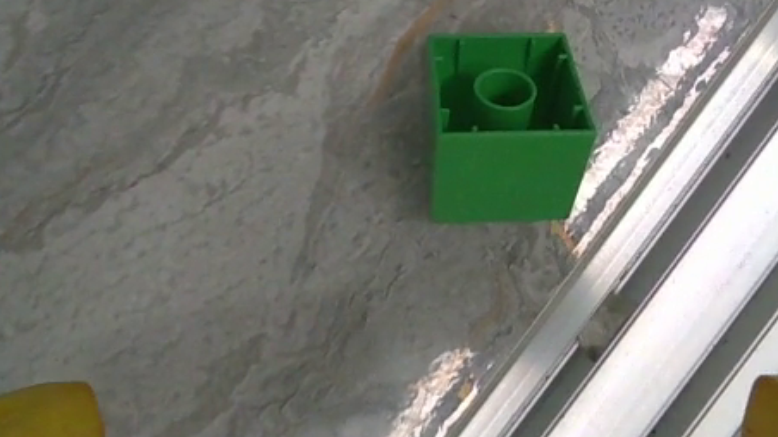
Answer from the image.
Pushing the metal rail at pixel 746,267 leftward: does that bring it nearer the image centre? Answer: yes
Using only one horizontal arrow key, which one, right or left, walks a crosshair from the small green plastic brick at pixel 505,129 onto the metal rail at pixel 746,267? Answer: right
